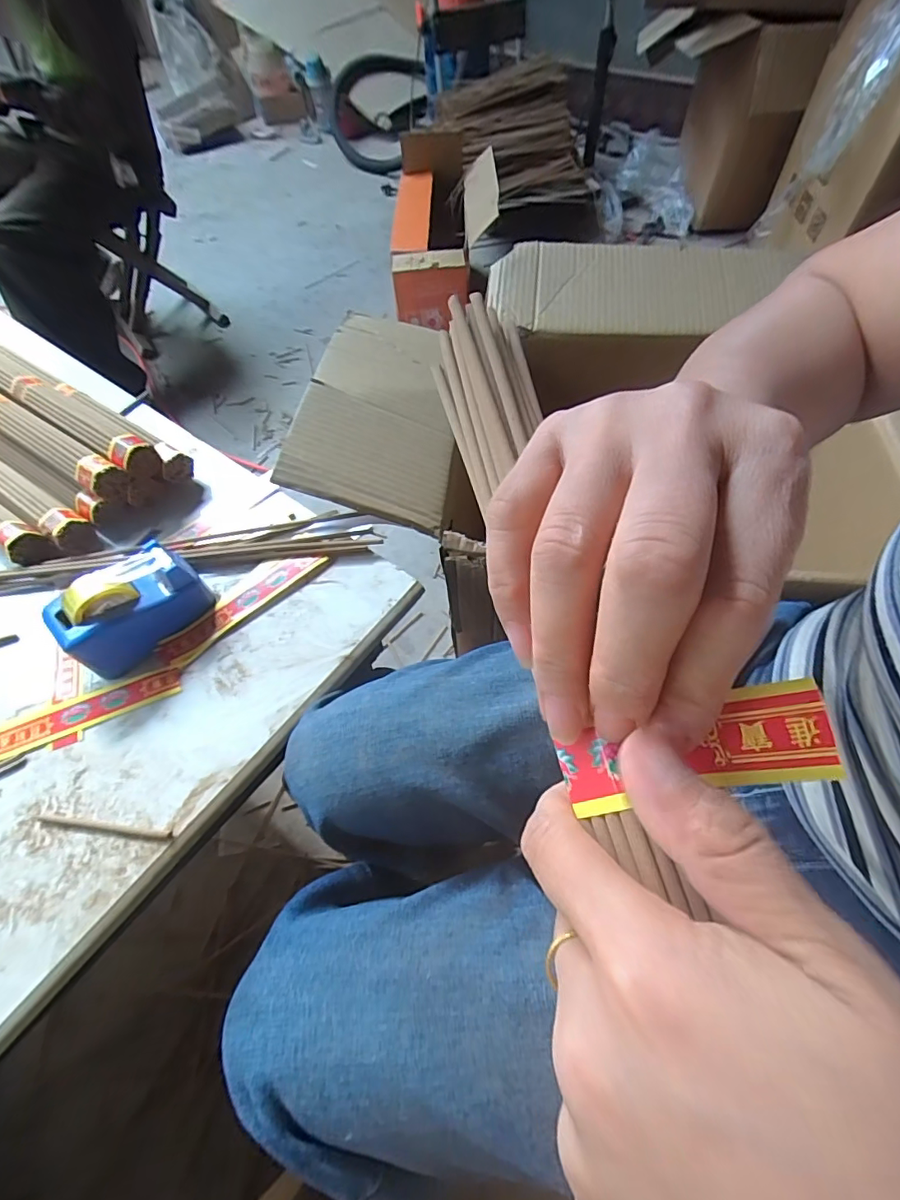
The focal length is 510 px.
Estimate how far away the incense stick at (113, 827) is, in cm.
33.5
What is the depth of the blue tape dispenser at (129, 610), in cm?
39.0
